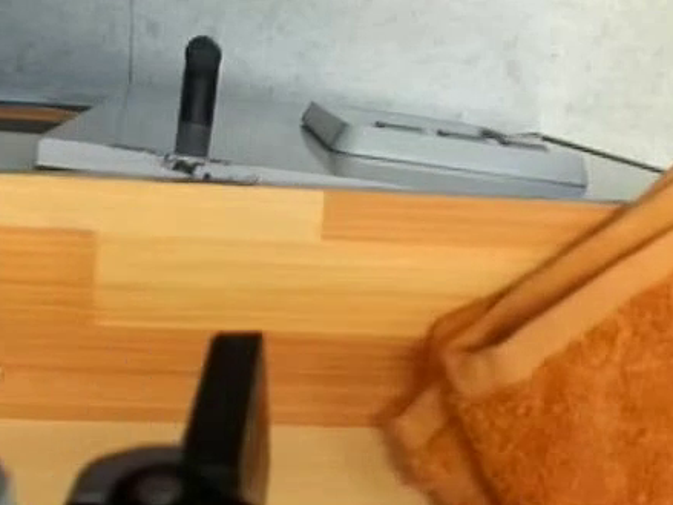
[INFO] the spot at (x=509, y=303) range from camera: 35.7 cm.
[INFO] wooden counter position in the image: (x=152, y=281)
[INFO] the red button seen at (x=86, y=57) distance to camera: Not in frame.
